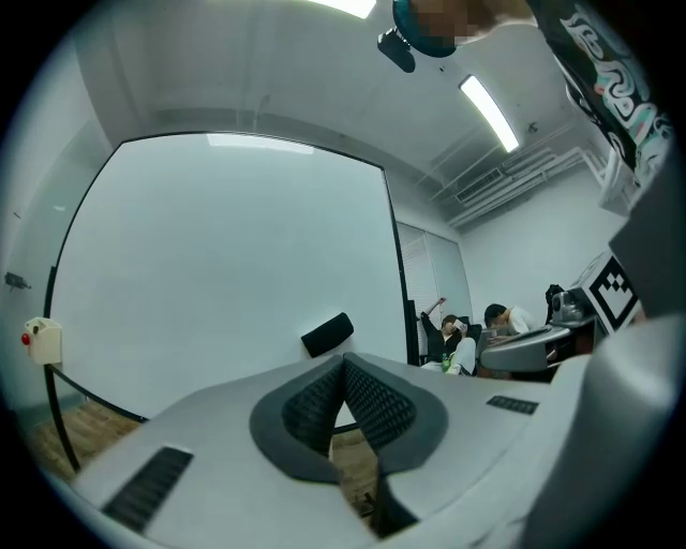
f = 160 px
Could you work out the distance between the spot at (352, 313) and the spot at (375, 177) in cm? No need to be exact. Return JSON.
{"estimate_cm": 52}

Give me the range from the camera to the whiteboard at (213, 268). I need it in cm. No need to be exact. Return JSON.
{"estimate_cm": 29}

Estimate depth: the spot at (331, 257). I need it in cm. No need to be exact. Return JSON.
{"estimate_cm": 40}

